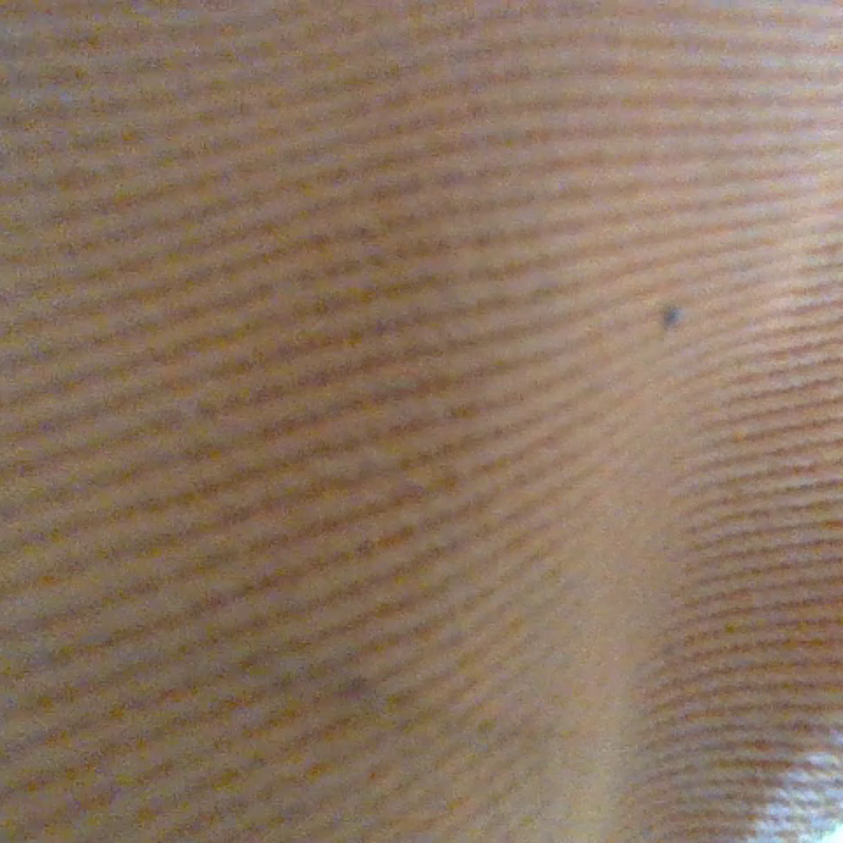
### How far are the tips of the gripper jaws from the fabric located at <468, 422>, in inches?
1.9in

